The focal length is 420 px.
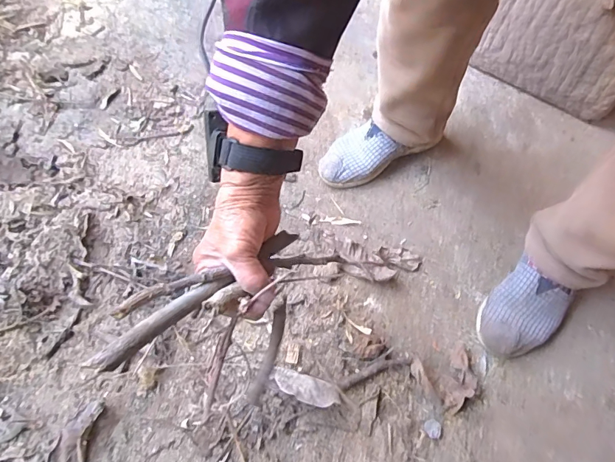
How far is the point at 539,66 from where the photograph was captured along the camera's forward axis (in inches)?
30.58

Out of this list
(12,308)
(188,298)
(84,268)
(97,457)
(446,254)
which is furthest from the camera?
(446,254)

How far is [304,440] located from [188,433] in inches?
5.54

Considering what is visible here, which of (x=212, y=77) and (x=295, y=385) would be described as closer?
(x=212, y=77)

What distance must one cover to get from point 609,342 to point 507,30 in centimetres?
54.9

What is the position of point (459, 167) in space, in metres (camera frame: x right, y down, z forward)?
(0.263, -0.110, 0.734)

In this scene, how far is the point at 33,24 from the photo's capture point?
0.873 metres

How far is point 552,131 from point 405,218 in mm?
353

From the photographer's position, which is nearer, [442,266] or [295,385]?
[295,385]

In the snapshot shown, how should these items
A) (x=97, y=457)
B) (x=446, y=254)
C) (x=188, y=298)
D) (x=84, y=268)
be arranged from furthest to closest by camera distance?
(x=446, y=254)
(x=84, y=268)
(x=97, y=457)
(x=188, y=298)

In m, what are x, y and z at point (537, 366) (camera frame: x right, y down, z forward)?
(0.308, 0.181, 0.567)

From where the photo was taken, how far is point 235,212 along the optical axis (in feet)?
1.207

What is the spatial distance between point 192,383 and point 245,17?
16.86 inches

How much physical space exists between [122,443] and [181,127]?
505mm

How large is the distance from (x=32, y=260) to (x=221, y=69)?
0.408 m

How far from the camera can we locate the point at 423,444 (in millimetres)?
507

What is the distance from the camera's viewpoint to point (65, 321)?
1.861ft

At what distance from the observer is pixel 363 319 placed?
59.6 centimetres

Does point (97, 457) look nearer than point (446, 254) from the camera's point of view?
Yes

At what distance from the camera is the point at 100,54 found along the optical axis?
832 mm

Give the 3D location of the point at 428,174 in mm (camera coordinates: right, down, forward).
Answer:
(206, -97, 724)

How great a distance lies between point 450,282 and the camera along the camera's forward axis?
632mm

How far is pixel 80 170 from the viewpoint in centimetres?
68.4
